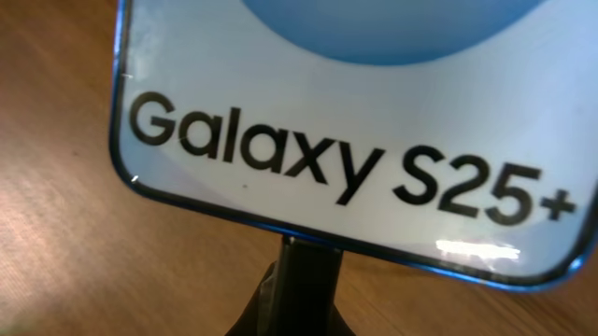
Query: depth from camera for the surface at (71, 67)
Give it in meters. Number only.
Result: 0.344
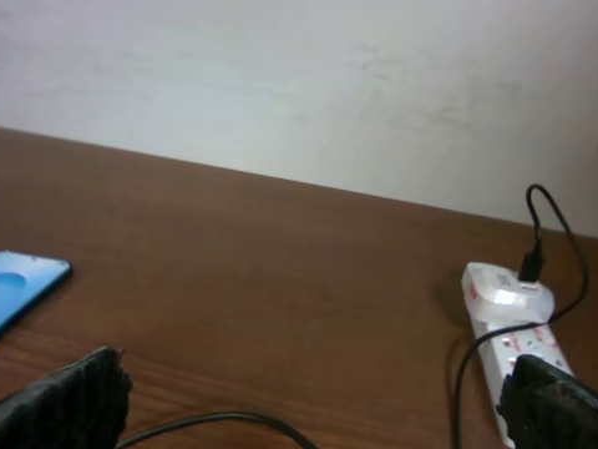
Query: depth from camera for the surface at (419, 222)
Give it in meters. Number only.
Result: 0.562
